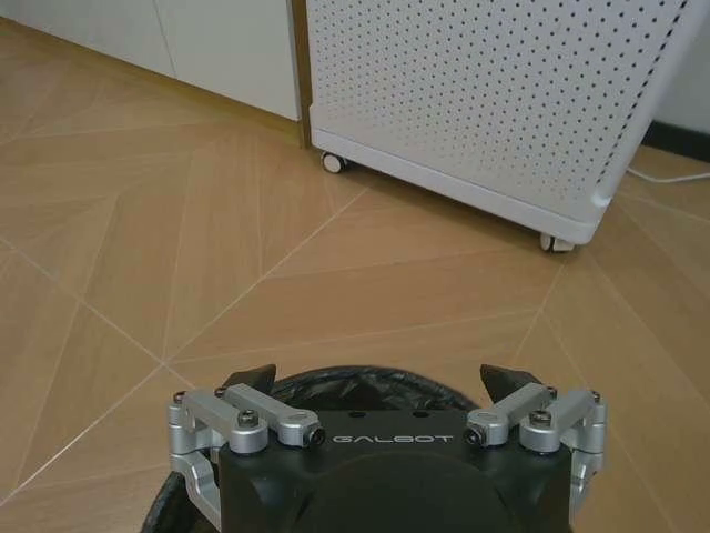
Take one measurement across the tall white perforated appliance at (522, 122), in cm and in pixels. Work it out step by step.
Real size ≈ 56.9 cm
Edge pixels: (312, 122), (649, 122)
Size in pixels = 649 − 312 = 337 px
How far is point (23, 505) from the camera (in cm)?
48.7
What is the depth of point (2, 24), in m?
1.501
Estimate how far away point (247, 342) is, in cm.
63.8
